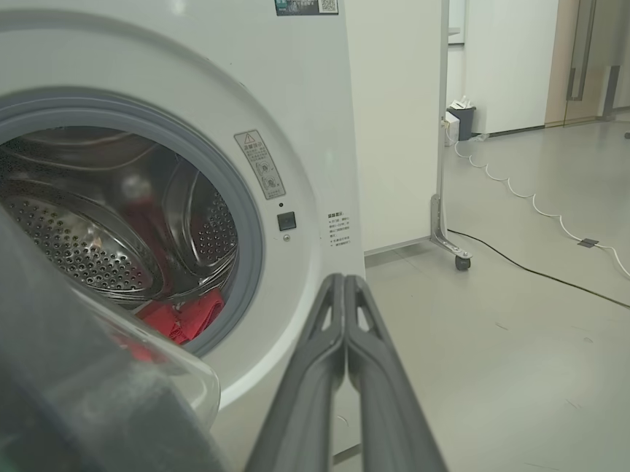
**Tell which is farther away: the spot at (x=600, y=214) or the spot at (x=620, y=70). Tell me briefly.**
My answer is the spot at (x=620, y=70).

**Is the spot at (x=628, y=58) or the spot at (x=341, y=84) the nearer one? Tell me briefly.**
The spot at (x=341, y=84), by the look of it.

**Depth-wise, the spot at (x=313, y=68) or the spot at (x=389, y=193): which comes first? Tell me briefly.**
The spot at (x=313, y=68), by the look of it.

